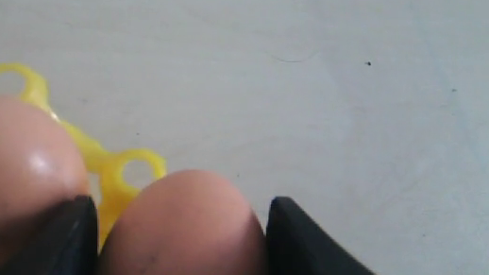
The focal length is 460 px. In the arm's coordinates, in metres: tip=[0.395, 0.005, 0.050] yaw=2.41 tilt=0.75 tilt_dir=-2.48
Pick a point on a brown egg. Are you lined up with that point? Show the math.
Brown egg: at (178, 268)
Spot straight below the gripper: (182, 228)
Gap right in the image ≈ -0.005 m
Gap up in the image ≈ -0.011 m
Image right, in the arm's axes = (cos(yaw), sin(yaw)) = (cos(2.41), sin(2.41)) = (-0.744, 0.668)
Image up, in the arm's axes = (-sin(yaw), cos(yaw)) = (-0.668, -0.744)
Move = gap right × image right + gap up × image up = -0.005 × (-0.744, 0.668) + (-0.011) × (-0.668, -0.744) = (0.011, 0.005) m
Target = tip + move = (0.395, 0.005) + (0.011, 0.005) = (0.406, 0.010) m
Length of the move = √(0.011² + 0.005²) = 0.012 m
Lined up (within 0.02 m)? 0.012 < 0.02, so yes
